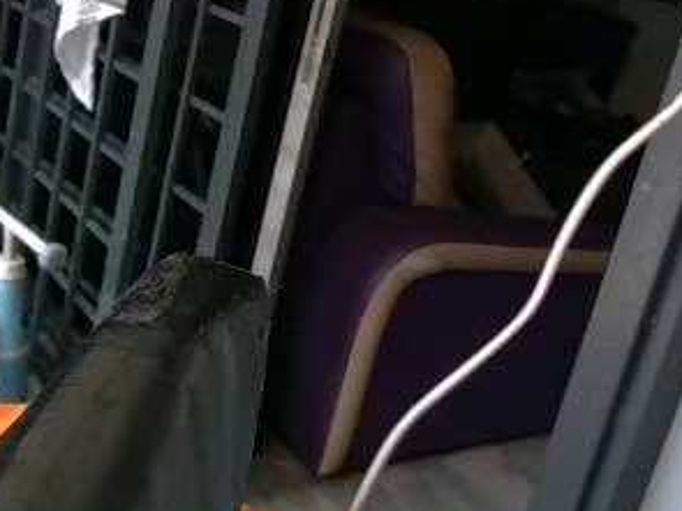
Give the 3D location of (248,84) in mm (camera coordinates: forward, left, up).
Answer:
(1244, 120, 225)

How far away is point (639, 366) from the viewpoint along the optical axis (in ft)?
2.52

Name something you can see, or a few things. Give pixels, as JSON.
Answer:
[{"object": "white cable", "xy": [604, 174]}]

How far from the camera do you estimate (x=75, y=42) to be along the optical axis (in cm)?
142.1

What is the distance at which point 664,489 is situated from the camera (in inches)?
30.97

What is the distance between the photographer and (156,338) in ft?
0.25

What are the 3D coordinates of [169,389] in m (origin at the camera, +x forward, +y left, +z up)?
(0.072, 0.013, -0.010)

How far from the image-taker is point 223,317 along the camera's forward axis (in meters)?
0.08

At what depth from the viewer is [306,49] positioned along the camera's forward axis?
1.28 meters

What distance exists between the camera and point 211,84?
1294 mm

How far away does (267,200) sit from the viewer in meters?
1.37
